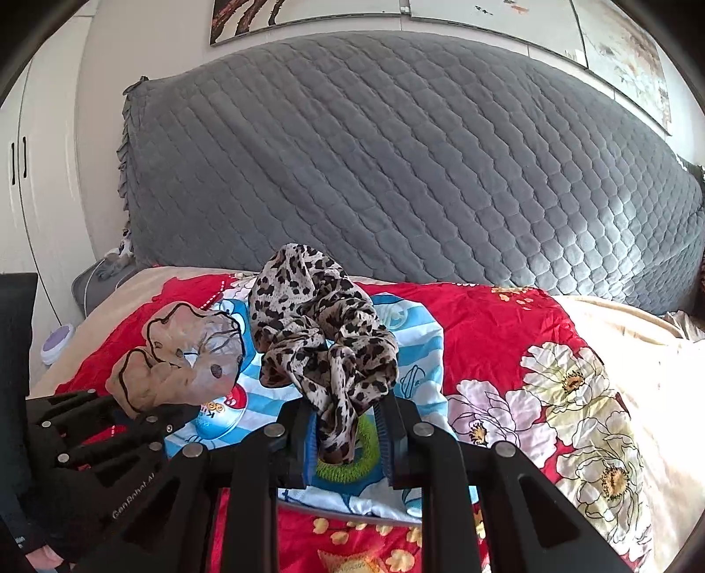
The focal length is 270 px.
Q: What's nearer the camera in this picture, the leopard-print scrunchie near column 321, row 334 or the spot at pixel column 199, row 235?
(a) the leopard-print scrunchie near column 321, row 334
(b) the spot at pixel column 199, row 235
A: a
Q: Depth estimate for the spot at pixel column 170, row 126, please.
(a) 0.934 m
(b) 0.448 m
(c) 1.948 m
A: b
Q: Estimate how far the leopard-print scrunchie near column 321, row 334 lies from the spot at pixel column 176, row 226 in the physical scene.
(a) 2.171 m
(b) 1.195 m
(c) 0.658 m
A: c
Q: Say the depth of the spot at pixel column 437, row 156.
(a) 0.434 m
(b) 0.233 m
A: a
